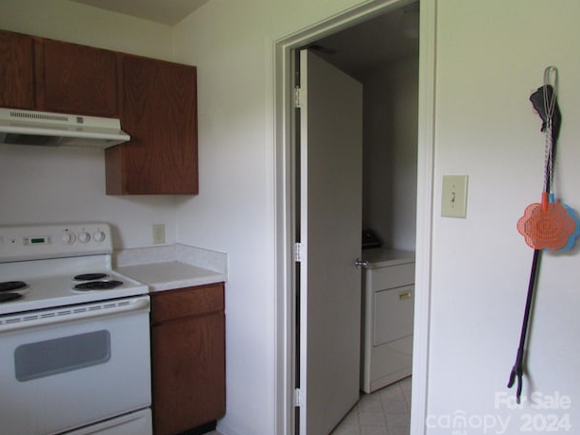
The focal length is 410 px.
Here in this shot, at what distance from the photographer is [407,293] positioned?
279 cm

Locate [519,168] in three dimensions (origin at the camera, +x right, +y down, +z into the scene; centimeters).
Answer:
(60, -13, 107)

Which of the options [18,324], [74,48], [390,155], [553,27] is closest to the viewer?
[553,27]

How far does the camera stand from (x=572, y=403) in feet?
3.26

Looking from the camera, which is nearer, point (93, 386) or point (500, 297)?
point (500, 297)

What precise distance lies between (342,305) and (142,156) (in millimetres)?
1357

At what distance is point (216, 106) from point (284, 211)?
2.52 ft

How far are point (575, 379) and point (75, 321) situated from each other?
176 centimetres

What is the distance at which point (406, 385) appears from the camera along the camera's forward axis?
110 inches

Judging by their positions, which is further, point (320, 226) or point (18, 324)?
point (320, 226)

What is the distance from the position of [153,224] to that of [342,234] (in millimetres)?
1191

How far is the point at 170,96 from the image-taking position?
89.4 inches

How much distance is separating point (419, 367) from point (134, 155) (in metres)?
1.70

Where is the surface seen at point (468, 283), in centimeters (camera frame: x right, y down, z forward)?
(52, 19, 119)

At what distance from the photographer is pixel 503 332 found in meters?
1.11

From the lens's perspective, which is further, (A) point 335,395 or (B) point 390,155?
(B) point 390,155

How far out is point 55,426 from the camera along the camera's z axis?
1.69 m

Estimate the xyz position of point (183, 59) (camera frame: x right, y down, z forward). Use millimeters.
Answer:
(-652, -966, 2487)

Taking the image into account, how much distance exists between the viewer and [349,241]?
7.52 ft

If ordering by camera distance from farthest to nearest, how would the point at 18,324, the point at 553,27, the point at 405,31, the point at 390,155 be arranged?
the point at 390,155 → the point at 405,31 → the point at 18,324 → the point at 553,27

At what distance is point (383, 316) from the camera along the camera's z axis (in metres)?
2.66

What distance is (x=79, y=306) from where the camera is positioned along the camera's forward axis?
172 cm

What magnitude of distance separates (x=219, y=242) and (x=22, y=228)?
38.6 inches
